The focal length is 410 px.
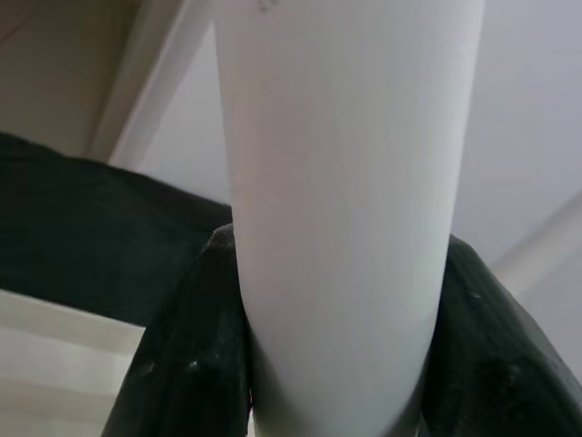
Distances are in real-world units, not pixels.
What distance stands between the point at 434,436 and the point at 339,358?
0.078 feet

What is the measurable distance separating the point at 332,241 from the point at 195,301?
2.3 cm

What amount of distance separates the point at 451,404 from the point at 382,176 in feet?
0.120

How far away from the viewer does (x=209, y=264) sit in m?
0.068

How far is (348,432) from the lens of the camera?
2.49 inches

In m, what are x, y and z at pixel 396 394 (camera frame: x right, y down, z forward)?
(0.016, 0.027, 0.063)

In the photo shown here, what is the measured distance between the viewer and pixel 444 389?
0.062 meters

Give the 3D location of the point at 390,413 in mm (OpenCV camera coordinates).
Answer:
(16, 31, 64)

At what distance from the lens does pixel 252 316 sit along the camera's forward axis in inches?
2.44

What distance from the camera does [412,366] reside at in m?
0.062

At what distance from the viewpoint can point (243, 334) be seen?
0.203 feet

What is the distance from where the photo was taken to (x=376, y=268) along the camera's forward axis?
5.5 cm

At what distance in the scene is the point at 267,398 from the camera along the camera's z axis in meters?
0.066

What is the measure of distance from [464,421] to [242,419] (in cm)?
3.3

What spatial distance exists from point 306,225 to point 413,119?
0.77 inches

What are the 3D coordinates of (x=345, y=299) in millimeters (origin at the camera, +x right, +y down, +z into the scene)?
(7, 11, 55)

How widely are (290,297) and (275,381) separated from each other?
0.016 meters

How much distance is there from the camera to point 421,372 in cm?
6.5
